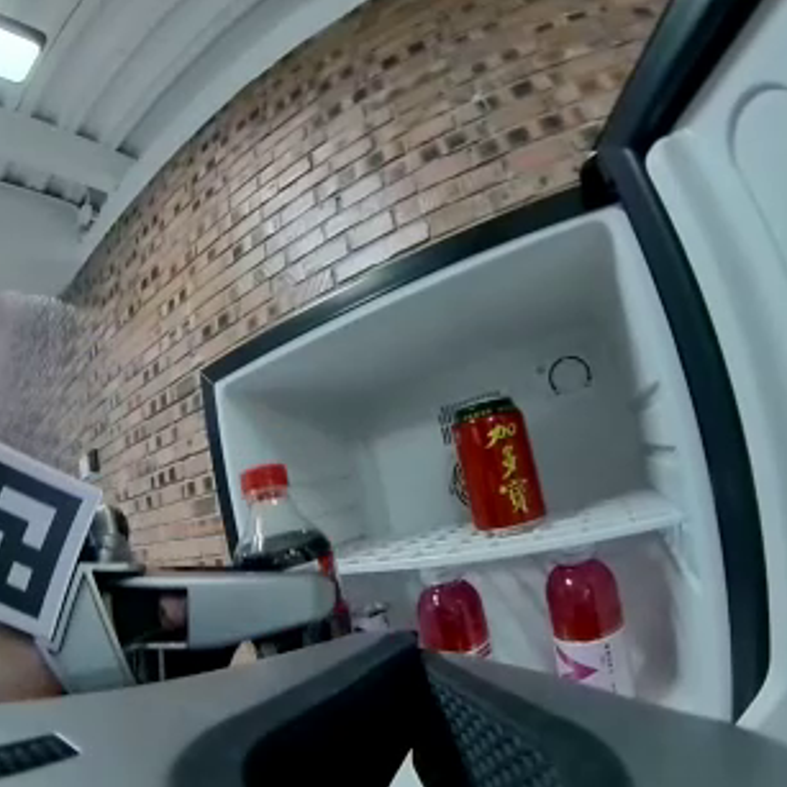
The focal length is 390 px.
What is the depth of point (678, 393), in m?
0.194
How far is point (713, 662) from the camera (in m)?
0.192
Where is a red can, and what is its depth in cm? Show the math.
Position in the image: (498, 467)
Edges: (464, 474), (530, 455)
Size in pixels = sqrt((530 - 464)**2 + (474 - 455)**2) = 69 px
Physical size ~ 5.8 cm
Distance from the camera = focal length * physical size / size in pixels = 390 * 5.8 / 69 = 32.8 cm
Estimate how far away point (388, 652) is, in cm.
9.4
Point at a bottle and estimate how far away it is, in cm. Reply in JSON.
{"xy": [285, 531], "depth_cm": 20.6}
